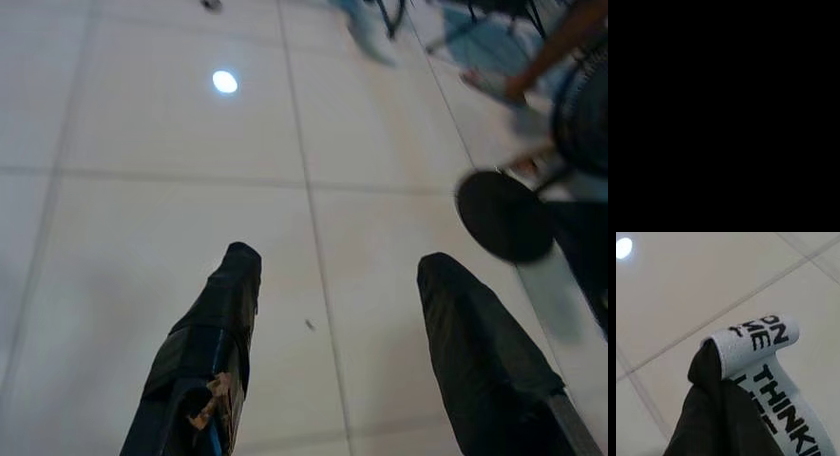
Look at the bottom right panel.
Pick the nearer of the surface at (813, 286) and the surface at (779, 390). the surface at (779, 390)
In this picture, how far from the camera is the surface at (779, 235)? about 39.3 in
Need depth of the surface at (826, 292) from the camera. about 35.4 in
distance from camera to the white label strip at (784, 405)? about 4.8 in
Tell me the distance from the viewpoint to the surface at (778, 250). about 38.3 in
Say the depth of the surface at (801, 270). about 36.8 in
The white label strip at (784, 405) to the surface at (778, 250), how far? about 35.4 in
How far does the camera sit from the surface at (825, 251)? about 37.6 in
